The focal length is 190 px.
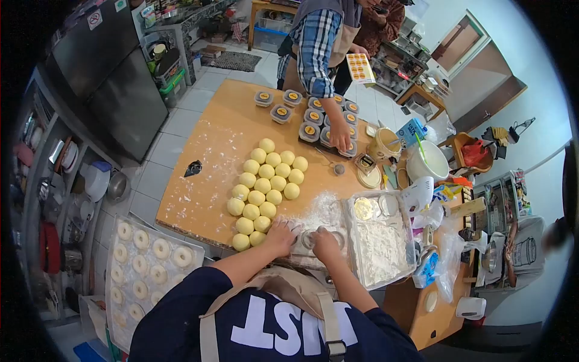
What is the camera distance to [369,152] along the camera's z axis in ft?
2.573

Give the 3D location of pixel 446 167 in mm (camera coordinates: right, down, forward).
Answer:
(737, -100, 667)

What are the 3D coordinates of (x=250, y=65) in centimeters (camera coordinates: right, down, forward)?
(-50.1, -142.6, 177.4)

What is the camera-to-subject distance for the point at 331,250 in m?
0.477

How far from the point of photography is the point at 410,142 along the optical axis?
0.763 m

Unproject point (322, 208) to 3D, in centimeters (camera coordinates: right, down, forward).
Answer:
(10.6, 7.4, 67.3)

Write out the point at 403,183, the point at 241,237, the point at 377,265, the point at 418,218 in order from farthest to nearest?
the point at 403,183 → the point at 418,218 → the point at 377,265 → the point at 241,237

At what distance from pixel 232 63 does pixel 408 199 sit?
2194mm

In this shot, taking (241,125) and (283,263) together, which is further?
(241,125)

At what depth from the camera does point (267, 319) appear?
196mm

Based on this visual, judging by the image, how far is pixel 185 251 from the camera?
497 mm

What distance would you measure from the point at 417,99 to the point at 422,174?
227.2 centimetres

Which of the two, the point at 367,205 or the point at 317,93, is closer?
the point at 317,93

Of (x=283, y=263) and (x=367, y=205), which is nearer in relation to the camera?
(x=283, y=263)

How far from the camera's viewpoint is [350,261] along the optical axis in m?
0.621

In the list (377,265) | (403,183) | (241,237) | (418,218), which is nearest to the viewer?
(241,237)

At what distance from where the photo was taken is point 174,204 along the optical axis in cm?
55.1

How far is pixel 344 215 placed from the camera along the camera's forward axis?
680 mm

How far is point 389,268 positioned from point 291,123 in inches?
28.55

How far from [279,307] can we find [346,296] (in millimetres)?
246

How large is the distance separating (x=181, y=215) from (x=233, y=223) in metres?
0.190

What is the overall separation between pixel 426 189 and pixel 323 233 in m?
0.475

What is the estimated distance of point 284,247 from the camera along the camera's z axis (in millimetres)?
510
